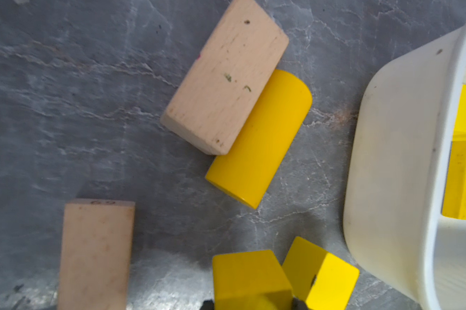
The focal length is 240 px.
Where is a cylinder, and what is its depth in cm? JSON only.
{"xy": [242, 170], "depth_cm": 10.8}
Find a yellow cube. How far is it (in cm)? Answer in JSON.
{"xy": [252, 287], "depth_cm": 8.5}
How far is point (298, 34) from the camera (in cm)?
14.3
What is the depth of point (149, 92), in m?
0.113
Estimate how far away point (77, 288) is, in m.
0.095
